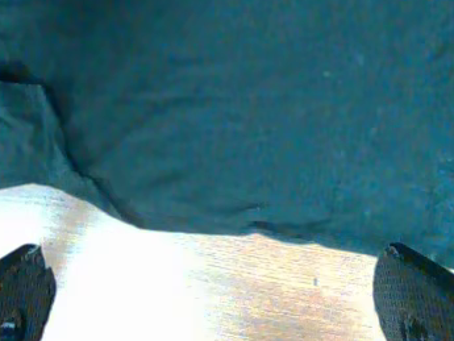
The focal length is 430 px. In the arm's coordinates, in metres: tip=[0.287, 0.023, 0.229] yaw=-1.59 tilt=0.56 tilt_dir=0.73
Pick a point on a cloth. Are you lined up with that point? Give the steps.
Cloth: at (221, 52)
Going straight down, the gripper lands at: (338, 150)
Gap right in the picture: about -0.093 m
Gap up in the picture: about 0.075 m
Picture right, in the arm's axes = (cos(yaw), sin(yaw)) = (cos(-1.59), sin(-1.59)) = (-0.019, -1.000)
Picture up, in the arm's axes = (-sin(yaw), cos(yaw)) = (1.000, -0.019)
Move = gap right * picture right + gap up * picture up = -0.093 * (-0.019, -1.000) + 0.075 * (1.000, -0.019) = (0.077, 0.092) m
Goal = tip + move = (0.287, 0.023) + (0.077, 0.092) = (0.364, 0.115) m
Length of the move = sqrt(0.077^2 + 0.092^2) = 0.120 m
Lined up (within 0.02 m)? 0.120 >= 0.02, so no
